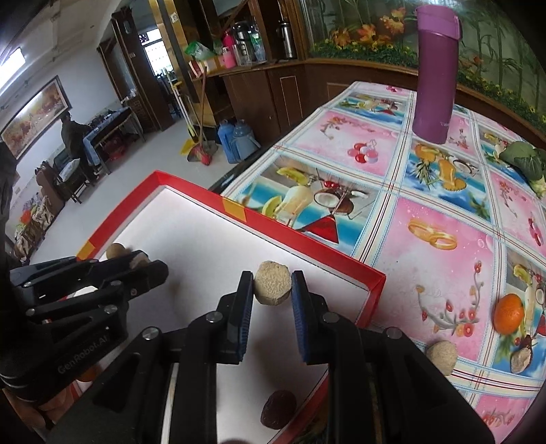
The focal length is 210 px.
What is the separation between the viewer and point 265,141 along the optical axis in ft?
5.066

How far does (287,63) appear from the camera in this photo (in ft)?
3.326

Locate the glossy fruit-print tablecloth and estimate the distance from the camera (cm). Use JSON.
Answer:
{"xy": [444, 219], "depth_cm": 15.4}

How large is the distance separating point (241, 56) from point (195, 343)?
174.1cm

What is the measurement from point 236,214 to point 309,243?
68 millimetres

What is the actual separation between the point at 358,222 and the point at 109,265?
0.680 ft

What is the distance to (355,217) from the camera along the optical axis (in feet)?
0.594

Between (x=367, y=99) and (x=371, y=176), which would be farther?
(x=367, y=99)

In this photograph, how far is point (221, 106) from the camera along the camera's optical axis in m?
1.753

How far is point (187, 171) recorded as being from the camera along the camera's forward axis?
182.1 centimetres

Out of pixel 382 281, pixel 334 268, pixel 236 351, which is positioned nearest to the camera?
pixel 236 351

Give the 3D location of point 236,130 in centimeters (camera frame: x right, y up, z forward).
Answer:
(-24.0, 68.1, 139.3)

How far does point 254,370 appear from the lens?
0.367 ft

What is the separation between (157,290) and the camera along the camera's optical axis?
6.15 inches

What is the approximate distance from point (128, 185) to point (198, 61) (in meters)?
1.572

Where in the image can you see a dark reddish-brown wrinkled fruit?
(278, 409)

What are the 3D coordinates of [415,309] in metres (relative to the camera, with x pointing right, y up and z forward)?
(0.106, -0.061, 0.118)

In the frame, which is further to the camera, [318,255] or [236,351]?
[318,255]

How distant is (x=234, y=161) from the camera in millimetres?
1657
